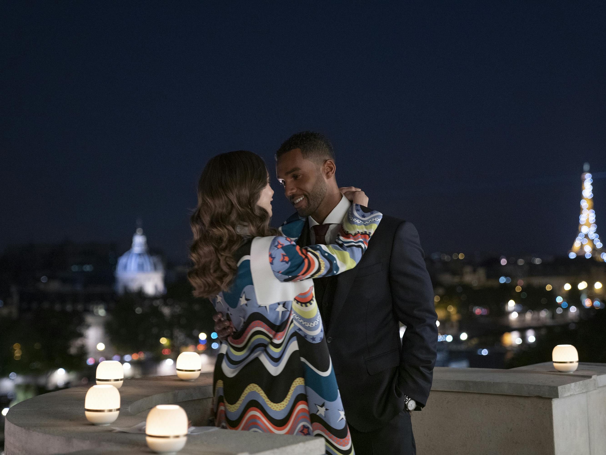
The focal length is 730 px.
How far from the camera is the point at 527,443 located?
13.8 feet

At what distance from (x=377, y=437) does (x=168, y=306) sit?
6380 centimetres

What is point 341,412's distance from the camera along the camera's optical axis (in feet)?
9.33

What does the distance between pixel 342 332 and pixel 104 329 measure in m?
65.0

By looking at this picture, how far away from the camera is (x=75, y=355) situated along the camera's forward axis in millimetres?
51438

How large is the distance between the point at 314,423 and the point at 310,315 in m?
0.42

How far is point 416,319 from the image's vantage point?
3.36m

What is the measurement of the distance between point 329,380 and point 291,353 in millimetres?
181

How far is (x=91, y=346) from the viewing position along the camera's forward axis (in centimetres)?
6638

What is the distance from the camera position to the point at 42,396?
369cm

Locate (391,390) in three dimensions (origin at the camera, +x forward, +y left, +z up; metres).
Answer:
(3.30, -0.40, -0.74)

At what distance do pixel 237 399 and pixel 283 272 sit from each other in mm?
538

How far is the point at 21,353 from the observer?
48.8 metres

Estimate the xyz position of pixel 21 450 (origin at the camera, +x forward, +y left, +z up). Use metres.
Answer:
(2.80, 1.08, -0.86)

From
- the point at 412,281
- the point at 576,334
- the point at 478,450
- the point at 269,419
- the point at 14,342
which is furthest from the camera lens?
the point at 14,342

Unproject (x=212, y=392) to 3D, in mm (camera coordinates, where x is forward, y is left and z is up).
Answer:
(3283, 408, -747)

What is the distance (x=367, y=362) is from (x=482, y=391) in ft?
4.43

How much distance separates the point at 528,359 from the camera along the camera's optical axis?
3472cm

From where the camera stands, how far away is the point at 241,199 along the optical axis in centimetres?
293

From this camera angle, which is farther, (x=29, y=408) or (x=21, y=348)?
(x=21, y=348)

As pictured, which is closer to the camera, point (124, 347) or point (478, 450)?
point (478, 450)

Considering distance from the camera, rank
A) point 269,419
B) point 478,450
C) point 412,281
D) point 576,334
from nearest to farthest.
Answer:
point 269,419, point 412,281, point 478,450, point 576,334
